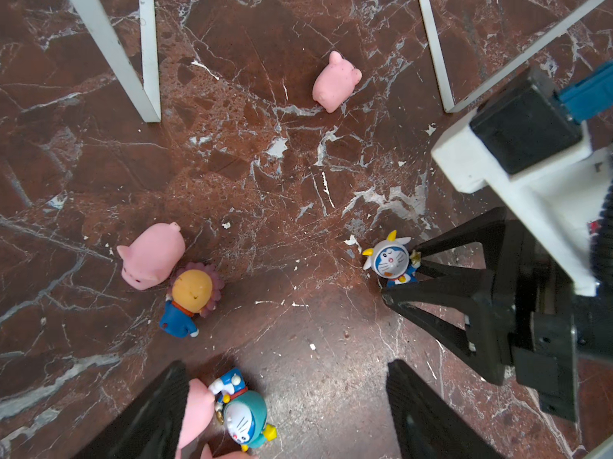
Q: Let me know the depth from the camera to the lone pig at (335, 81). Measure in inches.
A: 8.8in
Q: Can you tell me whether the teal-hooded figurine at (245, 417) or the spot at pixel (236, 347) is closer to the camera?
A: the teal-hooded figurine at (245, 417)
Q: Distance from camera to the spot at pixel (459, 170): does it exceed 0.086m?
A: yep
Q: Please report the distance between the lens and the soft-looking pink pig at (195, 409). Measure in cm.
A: 16.1cm
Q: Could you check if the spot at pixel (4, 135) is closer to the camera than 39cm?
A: yep
